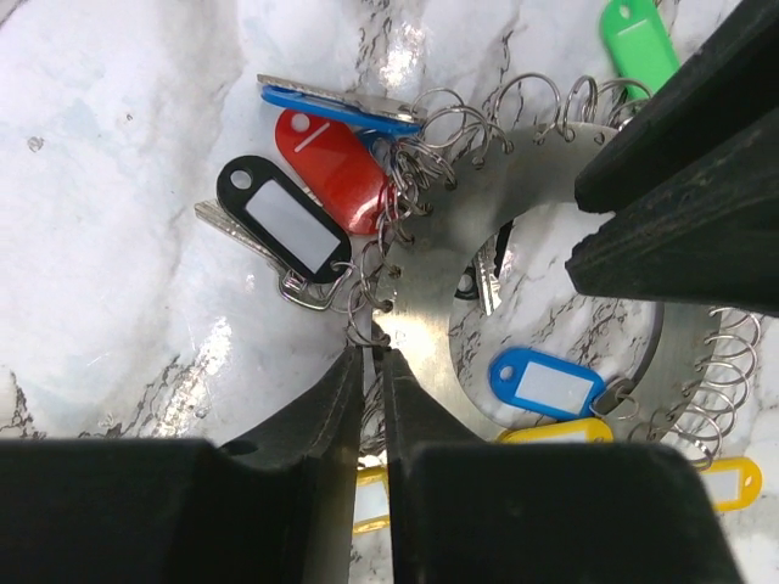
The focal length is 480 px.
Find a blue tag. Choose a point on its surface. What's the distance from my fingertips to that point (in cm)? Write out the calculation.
Where the fingertips would meet: pixel (372, 358), depth ≈ 14.9 cm
Blue tag: pixel (531, 380), depth ≈ 17.9 cm
Ahead = object depth − fingertip depth = 17.9 − 14.9 = 3.0 cm
Right of the fingertips ≈ 5.8 cm
Down from the fingertips ≈ 1.2 cm
Total distance = √(ahead² + right² + down²) = √(3.0² + 5.8² + 1.2²) = 6.6 cm
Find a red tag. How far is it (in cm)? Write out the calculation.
Pixel: (320, 146)
Edge pixels: (309, 187), (362, 146)
Span in the image = √((362 − 309)² + (187 − 146)²) = 67 px
Actual span ≈ 2.1 cm
Distance from the camera = focal length × actual span / span in the image = 480 × 2.1 / 67 = 15.0 cm
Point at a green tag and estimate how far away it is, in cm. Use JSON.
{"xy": [634, 33], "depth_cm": 16.8}
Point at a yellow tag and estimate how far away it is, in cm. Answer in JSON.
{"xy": [732, 479], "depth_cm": 20.2}
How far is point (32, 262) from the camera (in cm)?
14.5
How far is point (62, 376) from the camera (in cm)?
15.0
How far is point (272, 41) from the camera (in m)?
0.150
